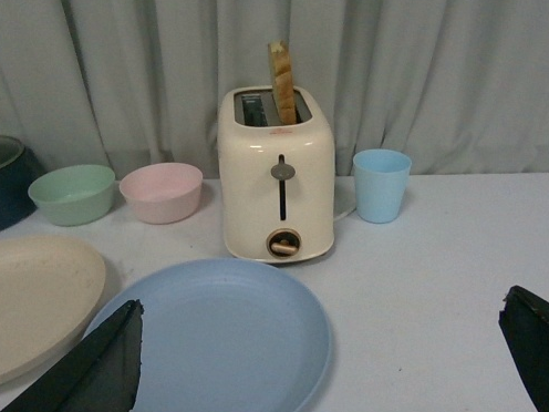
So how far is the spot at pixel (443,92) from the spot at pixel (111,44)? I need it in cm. 47.2 centimetres
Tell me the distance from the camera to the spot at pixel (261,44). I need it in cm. 59.7 centimetres
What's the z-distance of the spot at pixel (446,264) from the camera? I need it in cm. 53.2 centimetres
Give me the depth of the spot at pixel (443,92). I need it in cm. 63.2 centimetres
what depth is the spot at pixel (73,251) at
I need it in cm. 52.7 centimetres
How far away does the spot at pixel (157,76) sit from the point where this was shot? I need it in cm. 62.5 centimetres
